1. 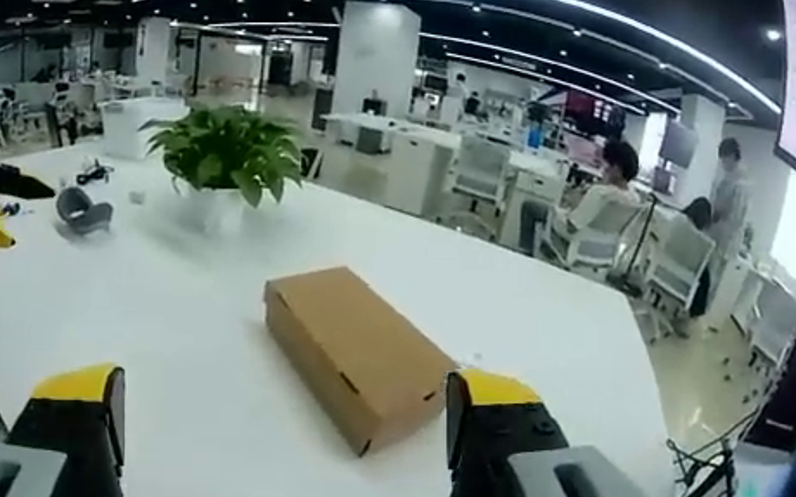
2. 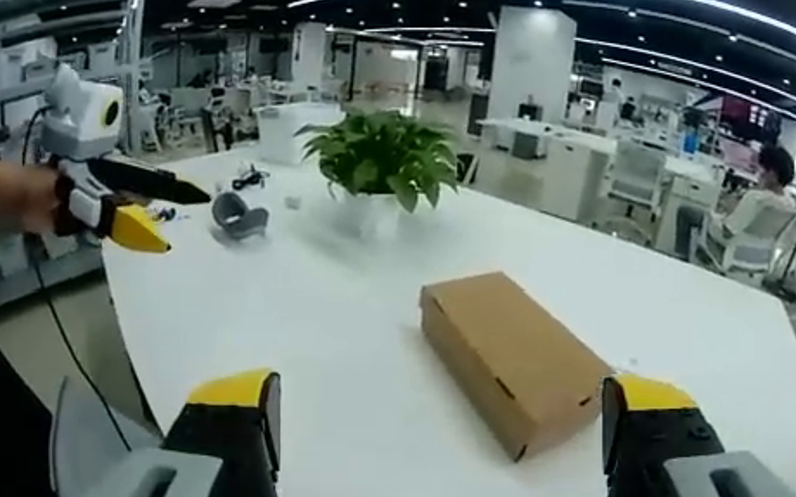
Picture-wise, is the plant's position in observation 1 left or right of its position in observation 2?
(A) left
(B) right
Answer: A
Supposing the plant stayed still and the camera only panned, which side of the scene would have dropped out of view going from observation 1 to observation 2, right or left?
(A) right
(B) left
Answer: A
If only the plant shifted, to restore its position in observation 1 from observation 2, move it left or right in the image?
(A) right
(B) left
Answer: B
